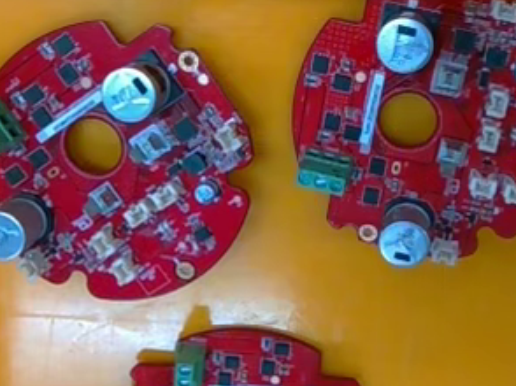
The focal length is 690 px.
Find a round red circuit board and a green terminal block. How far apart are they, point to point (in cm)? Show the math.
Round red circuit board: pixel (506, 130), depth ≈ 21.4 cm
Green terminal block: pixel (325, 174), depth ≈ 21.6 cm
Offset in the image plane ≈ 5.8 cm
Depth offset = 21.6 - 21.4 = 0.2 cm
Total distance = sqrt(offset in the image plane^2 + depth offset^2) = sqrt(5.8^2 + 0.2^2) = 5.8 cm
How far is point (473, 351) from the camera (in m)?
0.26
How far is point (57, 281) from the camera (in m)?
0.23
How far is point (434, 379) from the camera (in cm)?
26.6
